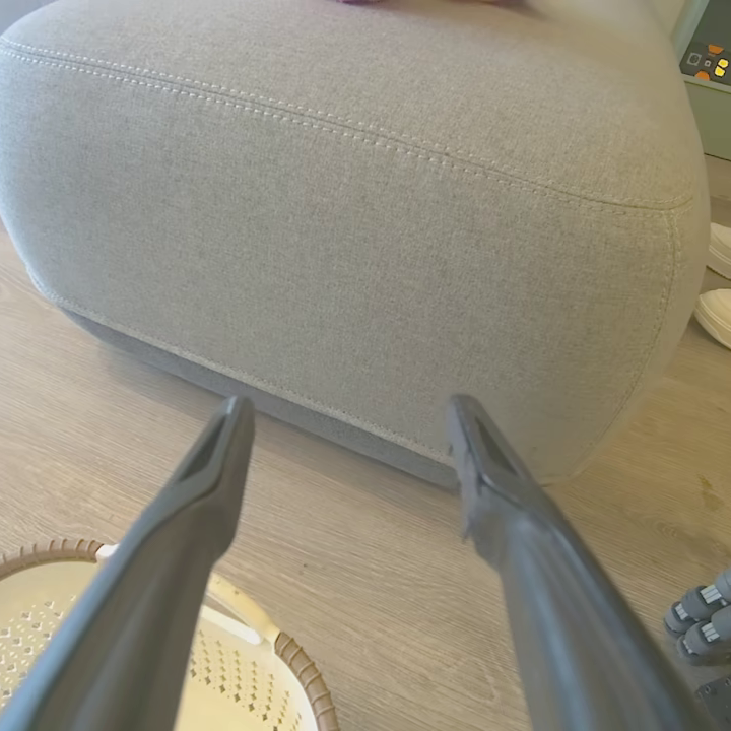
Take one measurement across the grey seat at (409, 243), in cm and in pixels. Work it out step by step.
True span ≈ 54.9 cm
Edges: (13, 243), (708, 243)
Apparent span = 708 - 13 = 695 px
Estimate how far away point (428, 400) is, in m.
0.362
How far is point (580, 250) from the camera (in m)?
0.275
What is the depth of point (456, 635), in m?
0.418
